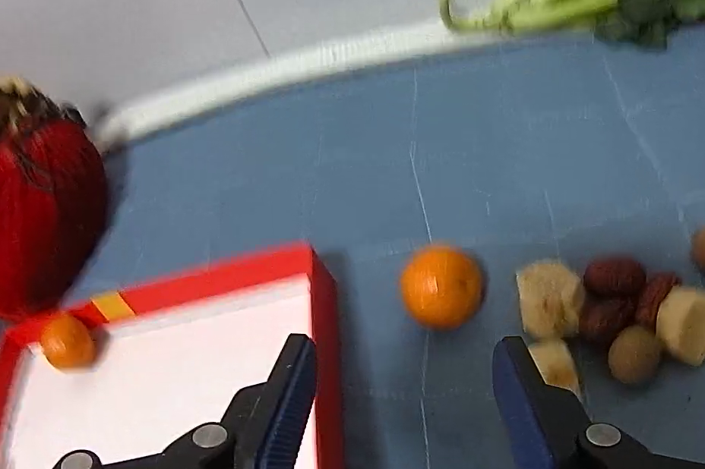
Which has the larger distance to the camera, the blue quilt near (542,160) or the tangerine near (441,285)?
the blue quilt
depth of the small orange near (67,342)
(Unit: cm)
approx. 21.8 centimeters
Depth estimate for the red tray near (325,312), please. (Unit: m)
approx. 0.201 meters
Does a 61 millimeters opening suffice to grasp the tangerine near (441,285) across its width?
yes
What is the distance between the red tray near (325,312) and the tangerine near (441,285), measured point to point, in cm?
approx. 5.3 centimeters
